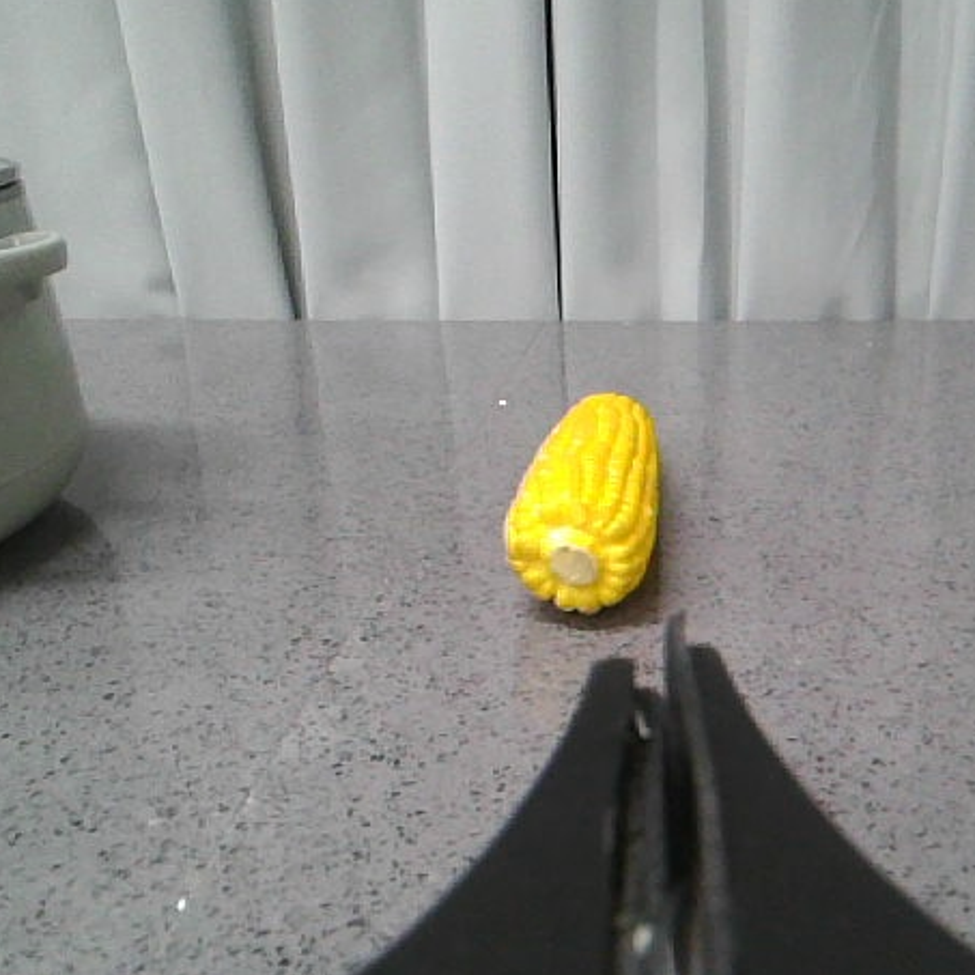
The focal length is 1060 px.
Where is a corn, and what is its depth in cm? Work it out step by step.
Location: (582, 517)
Endpoints: (528, 472), (655, 530)
Apparent size = √((655 - 528)² + (530 - 472)²) = 140 px
Real size ≈ 5.0 cm
Depth = focal length × real size / apparent size = 1060 × 5.0 / 140 = 37.9 cm
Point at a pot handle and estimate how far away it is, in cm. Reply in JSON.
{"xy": [7, 263], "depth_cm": 34.2}
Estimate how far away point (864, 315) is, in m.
0.765
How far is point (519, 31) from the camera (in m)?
0.704
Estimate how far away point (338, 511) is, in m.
0.455
